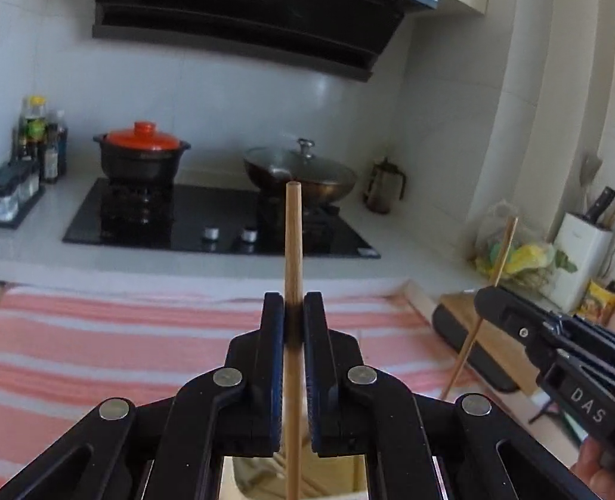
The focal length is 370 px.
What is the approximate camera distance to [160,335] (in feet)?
1.892

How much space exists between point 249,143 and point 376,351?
2.628 ft

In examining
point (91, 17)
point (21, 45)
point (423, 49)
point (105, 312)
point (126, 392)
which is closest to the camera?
point (126, 392)

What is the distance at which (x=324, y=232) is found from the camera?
3.258 feet

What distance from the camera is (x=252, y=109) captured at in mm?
1122

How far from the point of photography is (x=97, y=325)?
547 mm

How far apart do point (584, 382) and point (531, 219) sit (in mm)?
1012

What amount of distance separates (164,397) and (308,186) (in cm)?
57.5

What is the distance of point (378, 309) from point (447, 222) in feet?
1.345

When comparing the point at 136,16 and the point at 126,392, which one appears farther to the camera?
the point at 136,16

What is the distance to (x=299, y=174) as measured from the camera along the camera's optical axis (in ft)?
2.852

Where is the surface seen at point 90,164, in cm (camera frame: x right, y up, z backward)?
(-69.0, 25.9, -100.8)

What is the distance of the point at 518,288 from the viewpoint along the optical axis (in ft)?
2.977

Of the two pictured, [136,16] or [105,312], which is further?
[136,16]

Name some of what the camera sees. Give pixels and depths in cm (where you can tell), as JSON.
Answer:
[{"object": "wooden chopstick", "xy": [293, 232]}, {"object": "pink striped cloth", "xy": [84, 352], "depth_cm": 48.5}]

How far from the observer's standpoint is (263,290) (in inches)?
29.01

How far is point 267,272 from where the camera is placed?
754 millimetres

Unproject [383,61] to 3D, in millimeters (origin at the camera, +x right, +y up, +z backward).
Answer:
(285, 671, -1189)
